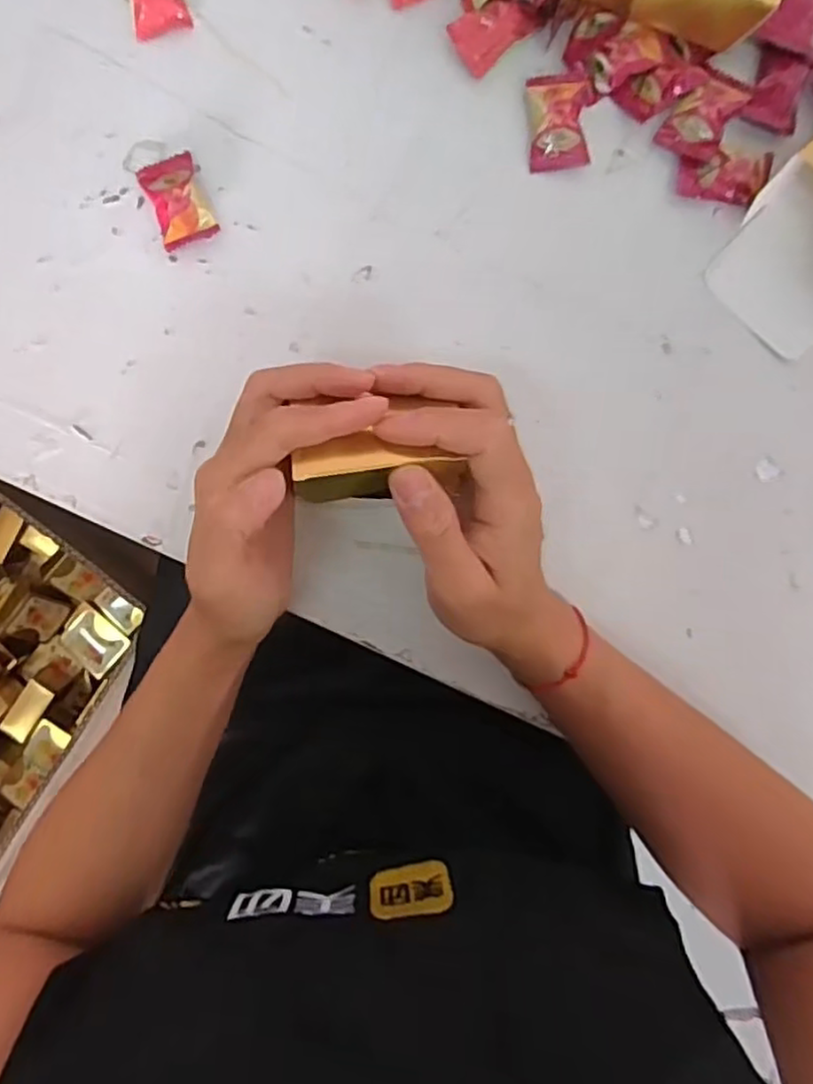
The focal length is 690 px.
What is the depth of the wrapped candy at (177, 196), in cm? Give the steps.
Endpoints: (161, 160), (195, 241)
Real span ≈ 4.6 cm
Span in pixels = sqrt((195 - 161)^2 + (241 - 160)^2) = 88 px
Depth = focal length * real span / span in pixels = 690 * 4.6 / 88 = 36.1 cm
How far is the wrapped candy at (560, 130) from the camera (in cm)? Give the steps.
Endpoints: (560, 74), (560, 171)
Real span ≈ 5.2 cm
Span in pixels = 171 - 74 = 97 px
Depth = focal length * real span / span in pixels = 690 * 5.2 / 97 = 37.0 cm
